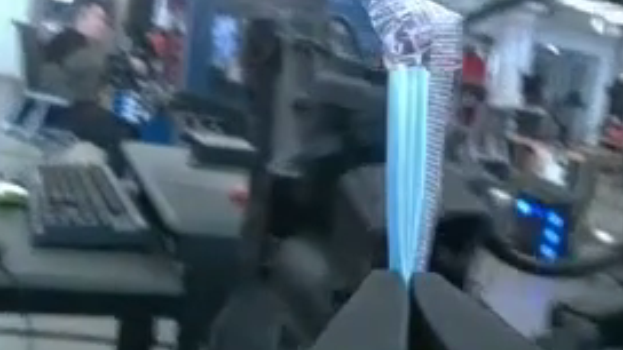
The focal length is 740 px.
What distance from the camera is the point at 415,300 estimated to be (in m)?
0.095

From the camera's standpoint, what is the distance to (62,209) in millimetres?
1116

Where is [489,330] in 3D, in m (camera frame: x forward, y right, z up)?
(0.083, 0.020, -0.017)

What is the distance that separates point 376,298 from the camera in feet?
0.309

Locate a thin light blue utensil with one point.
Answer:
[406,152]

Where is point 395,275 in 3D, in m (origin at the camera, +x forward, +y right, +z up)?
(0.103, 0.012, -0.014)

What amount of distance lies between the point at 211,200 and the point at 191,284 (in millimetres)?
225

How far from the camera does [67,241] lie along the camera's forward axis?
104.7 centimetres

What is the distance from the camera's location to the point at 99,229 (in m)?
1.062

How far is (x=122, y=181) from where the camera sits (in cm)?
134.9

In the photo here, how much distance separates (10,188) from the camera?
3.960ft

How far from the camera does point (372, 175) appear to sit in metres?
0.331

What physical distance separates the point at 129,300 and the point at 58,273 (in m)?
0.094
